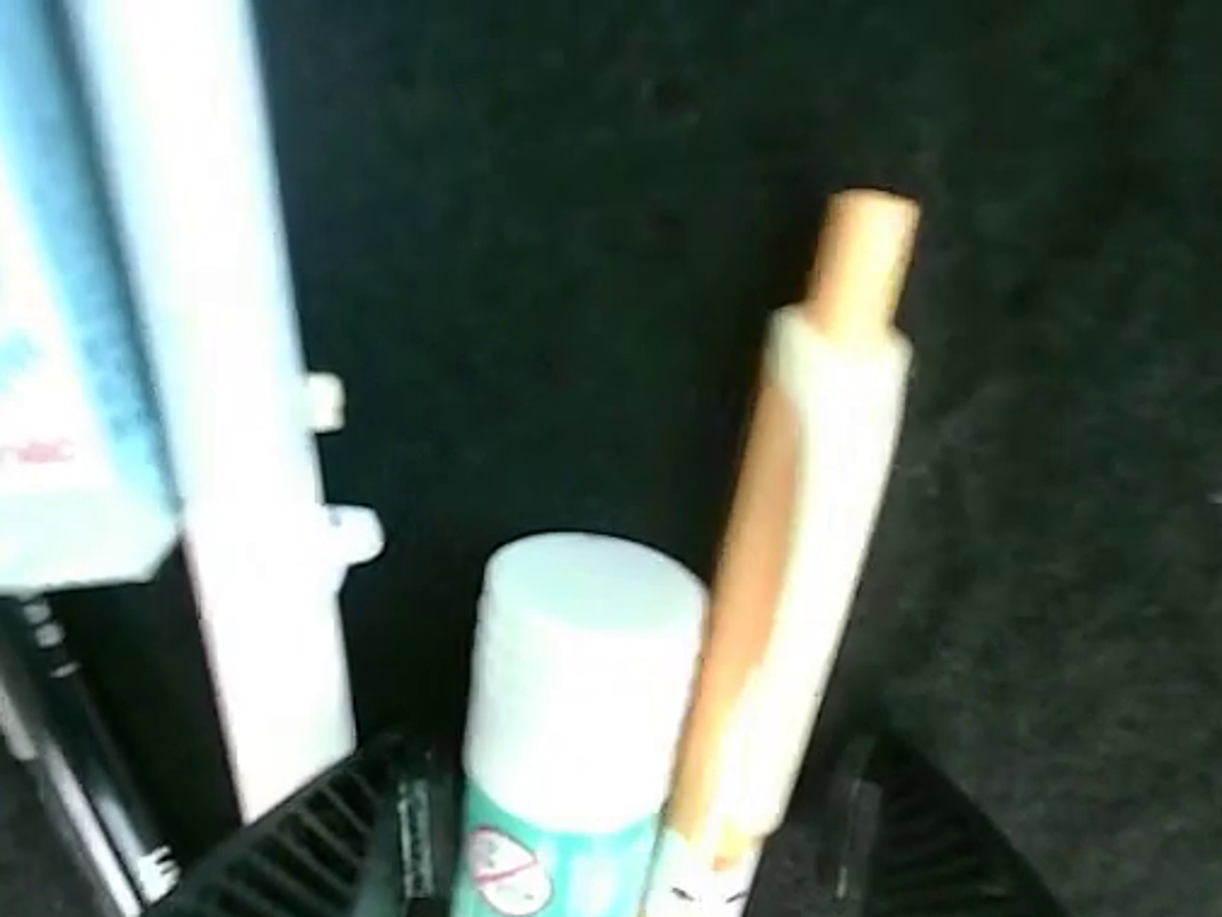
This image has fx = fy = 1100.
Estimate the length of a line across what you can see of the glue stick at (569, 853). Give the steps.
True size ≈ 2.3 cm
Edge pixels: (463, 842), (648, 862)
Size in the image = √((648 - 463)² + (862 - 842)²) = 186 px
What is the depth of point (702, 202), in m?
0.111
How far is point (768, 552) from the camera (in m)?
0.119
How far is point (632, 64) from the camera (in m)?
0.105
